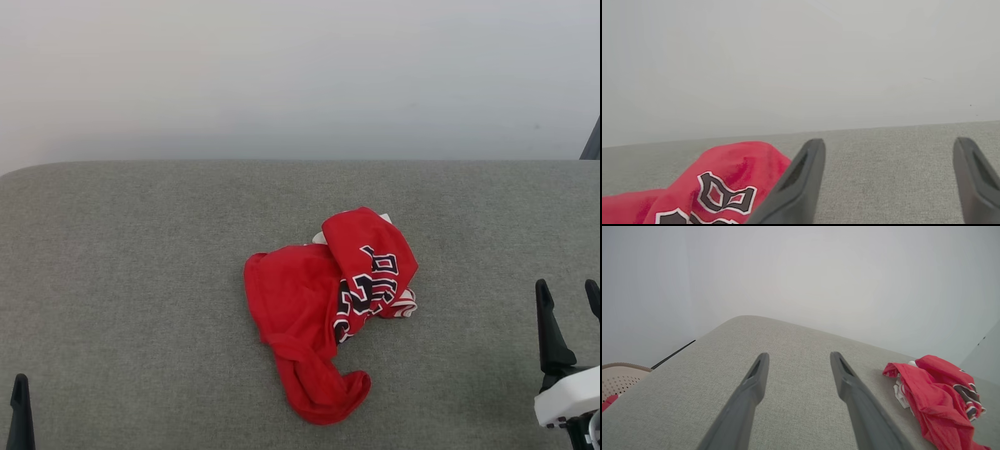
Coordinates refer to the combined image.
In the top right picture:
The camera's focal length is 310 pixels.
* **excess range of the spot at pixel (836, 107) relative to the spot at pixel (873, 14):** 0.104m
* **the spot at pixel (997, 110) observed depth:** 0.581m
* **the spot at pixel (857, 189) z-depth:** 0.346m
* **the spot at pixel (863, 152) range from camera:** 0.417m
